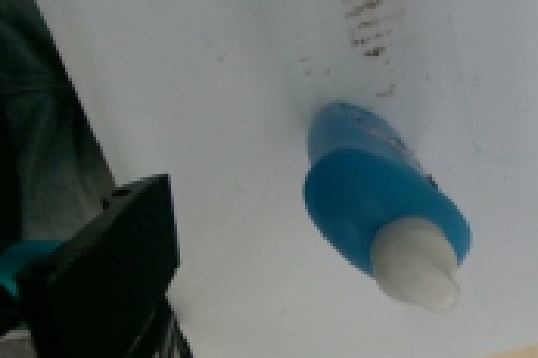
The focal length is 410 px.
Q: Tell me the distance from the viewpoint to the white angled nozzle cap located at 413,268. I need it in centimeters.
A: 15.2 cm
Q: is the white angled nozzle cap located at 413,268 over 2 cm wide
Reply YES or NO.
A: YES
